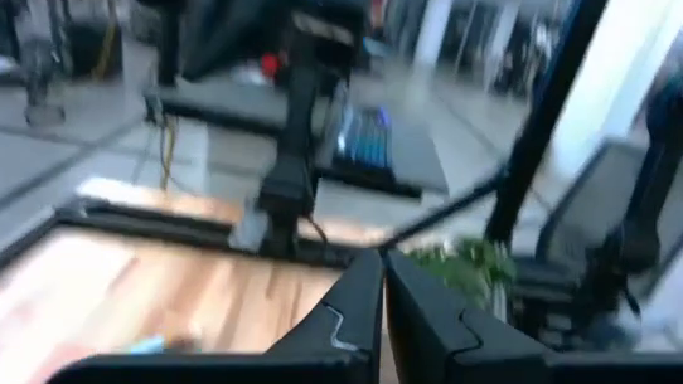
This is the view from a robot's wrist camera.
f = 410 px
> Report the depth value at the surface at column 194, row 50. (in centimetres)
26.2
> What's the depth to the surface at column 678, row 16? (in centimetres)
308.5
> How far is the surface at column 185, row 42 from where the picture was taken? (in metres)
0.264
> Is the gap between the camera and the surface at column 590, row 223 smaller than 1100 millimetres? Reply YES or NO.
NO
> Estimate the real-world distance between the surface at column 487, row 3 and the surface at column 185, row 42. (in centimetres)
538.6
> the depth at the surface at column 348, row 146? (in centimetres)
101.1
